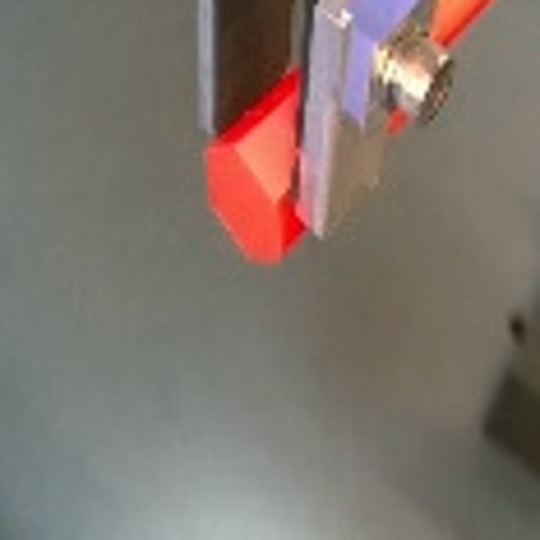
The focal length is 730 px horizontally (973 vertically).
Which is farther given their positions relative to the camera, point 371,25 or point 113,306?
point 113,306

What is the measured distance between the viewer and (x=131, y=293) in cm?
27.1

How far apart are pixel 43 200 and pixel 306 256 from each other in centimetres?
10.8

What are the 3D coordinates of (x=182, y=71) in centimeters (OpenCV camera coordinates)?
(-3.7, -6.2, 30.1)

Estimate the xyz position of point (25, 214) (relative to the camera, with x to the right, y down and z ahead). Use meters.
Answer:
(-0.098, -0.017, 0.287)

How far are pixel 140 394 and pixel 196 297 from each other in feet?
0.110

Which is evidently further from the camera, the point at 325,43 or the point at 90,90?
the point at 90,90

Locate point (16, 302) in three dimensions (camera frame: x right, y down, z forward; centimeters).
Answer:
(-9.8, 0.9, 27.5)

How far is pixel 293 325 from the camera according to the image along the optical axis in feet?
0.854

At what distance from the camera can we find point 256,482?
0.244 metres

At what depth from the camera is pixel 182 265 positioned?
0.273 metres

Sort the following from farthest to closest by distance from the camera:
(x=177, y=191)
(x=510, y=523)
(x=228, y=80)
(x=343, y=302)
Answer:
(x=177, y=191), (x=343, y=302), (x=510, y=523), (x=228, y=80)

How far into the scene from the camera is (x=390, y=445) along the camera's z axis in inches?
9.59

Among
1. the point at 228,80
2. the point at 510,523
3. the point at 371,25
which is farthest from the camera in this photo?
the point at 510,523

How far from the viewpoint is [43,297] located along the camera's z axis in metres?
0.274

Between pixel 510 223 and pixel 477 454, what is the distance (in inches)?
2.58

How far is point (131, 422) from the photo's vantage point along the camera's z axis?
0.255m

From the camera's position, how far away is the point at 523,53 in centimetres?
28.7

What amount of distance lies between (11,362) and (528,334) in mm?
185

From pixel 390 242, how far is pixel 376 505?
0.072m

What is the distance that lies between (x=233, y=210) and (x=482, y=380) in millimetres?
125

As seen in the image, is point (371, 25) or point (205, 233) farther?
point (205, 233)

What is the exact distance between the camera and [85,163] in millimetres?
292
